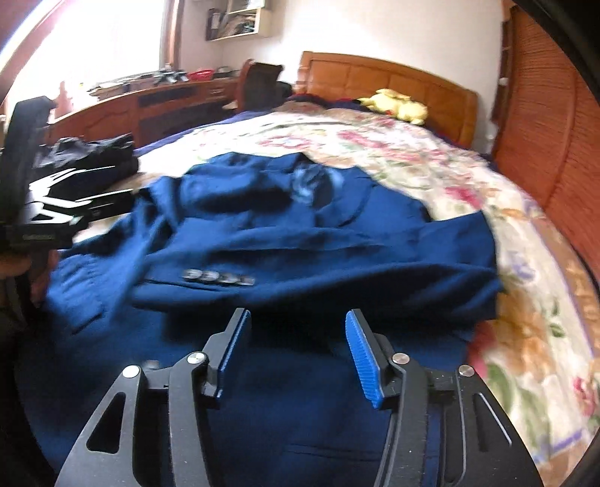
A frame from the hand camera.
the depth at point column 198, row 384? Reply in plain English. Roughly 6.3 centimetres from the viewpoint.
What depth does the camera see point column 323, row 245 at? Reply in plain English. Roughly 22.7 centimetres from the viewpoint.
What depth would a depth sensor at the camera report for point column 253, row 293? Reply in plain English. 16.6 centimetres.
Could you estimate how far point column 372, row 341 is from the camera? Reply in plain English. Roughly 8.3 centimetres.
What's the depth to point column 308, row 364? Reply in plain English. Roughly 15.7 centimetres from the viewpoint.
Range to point column 351, row 198? Reply in plain English. Close to 34.3 centimetres.
